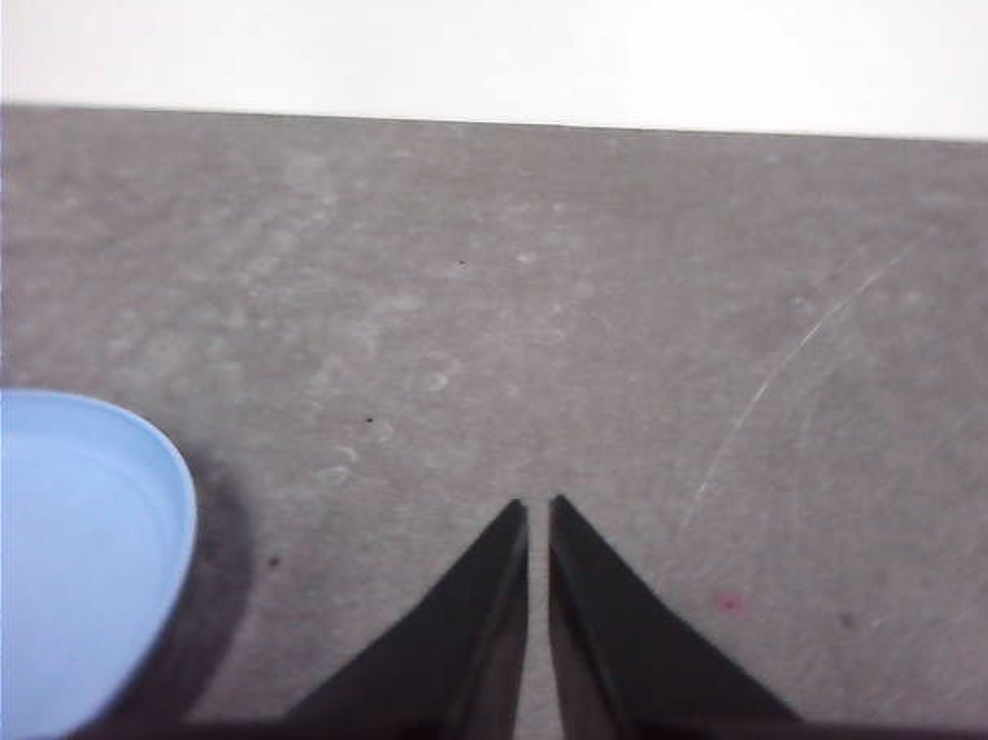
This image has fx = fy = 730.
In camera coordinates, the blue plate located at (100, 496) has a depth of 0.281 metres.
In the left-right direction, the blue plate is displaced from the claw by 0.166 metres left.
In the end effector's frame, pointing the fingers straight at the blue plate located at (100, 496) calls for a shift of 0.166 metres left and 0.083 metres down.
